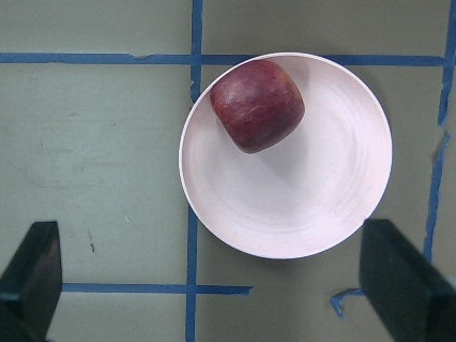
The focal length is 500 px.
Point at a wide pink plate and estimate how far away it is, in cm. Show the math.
Position in the image: (315, 198)
Edge pixels: (179, 155), (392, 155)
Size in the image = 392 - 179 = 213 px
Actual size: about 19.6 cm
Depth = focal length * actual size / size in the image = 500 * 19.6 / 213 = 46.0 cm
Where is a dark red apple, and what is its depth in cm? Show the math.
Position in the image: (257, 105)
Edge pixels: (234, 68), (282, 139)
Size in the image = sqrt((282 - 234)^2 + (139 - 68)^2) = 86 px
Actual size: about 7.2 cm
Depth = focal length * actual size / size in the image = 500 * 7.2 / 86 = 41.9 cm
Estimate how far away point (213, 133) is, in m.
0.476
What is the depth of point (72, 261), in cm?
51.5
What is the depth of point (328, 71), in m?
0.456
